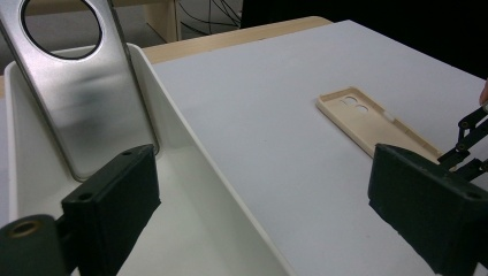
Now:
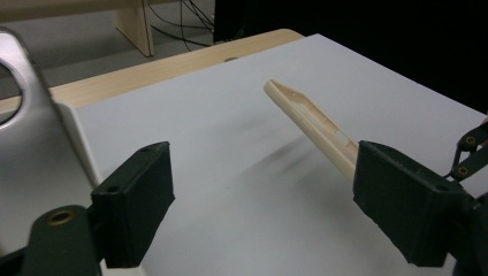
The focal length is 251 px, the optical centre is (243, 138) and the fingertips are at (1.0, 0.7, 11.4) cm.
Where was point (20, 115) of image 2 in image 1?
[98, 51]
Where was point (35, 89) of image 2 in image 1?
[111, 28]
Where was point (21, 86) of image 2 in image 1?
[100, 24]
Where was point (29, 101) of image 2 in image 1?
[105, 38]
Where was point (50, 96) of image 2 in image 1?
[122, 36]
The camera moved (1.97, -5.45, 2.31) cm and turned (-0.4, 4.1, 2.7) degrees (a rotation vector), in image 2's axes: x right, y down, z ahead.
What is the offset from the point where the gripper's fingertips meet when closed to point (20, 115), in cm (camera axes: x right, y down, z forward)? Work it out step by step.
Same point in image 1: (98, 51)
Lens distortion: small
Corrected for the turn = (98, 51) rotated by (0.4, -4.1, -2.7) degrees = (68, 53)
Disparity in y = 53 - 115 = -62 px
Pixels from centre = 53 - 138 = -85 px
Depth = (focal length * move down - pixels from centre * move ahead) / disparity = (251 * (-5.45) - (-85) * 2.31) / (-62) = (-1367.95 - (-196.35)) / (-62) = -1171.6 / (-62) = 18.9 cm
Right of the camera: about -17.1 cm
Down from the camera: about -1.7 cm
Offset = (right, down, depth) - fingertips = (-17.1, -1.7, 18.9) - (1.0, 0.7, 11.4) = (-18.1, -2.4, 7.5) cm
Between the fingers? no
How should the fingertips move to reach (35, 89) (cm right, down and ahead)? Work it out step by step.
Same point in image 1: (111, 28)
Lens distortion: small
Corrected for the turn = (111, 28) rotated by (0.4, -4.1, -2.7) degrees = (81, 28)
Disparity in y = 28 - 89 = -61 px
Pixels from centre = 28 - 138 = -110 px
Depth = (focal length * move down - pixels from centre * move ahead) / disparity = (251 * (-5.45) - (-110) * 2.31) / (-61) = (-1367.95 - (-254.1)) / (-61) = -1113.85 / (-61) = 18.3 cm
Right of the camera: about -15.4 cm
Down from the camera: about -3.7 cm
Offset = (right, down, depth) - fingertips = (-15.4, -3.7, 18.3) - (1.0, 0.7, 11.4) = (-16.4, -4.4, 6.9) cm
Between the fingers? no
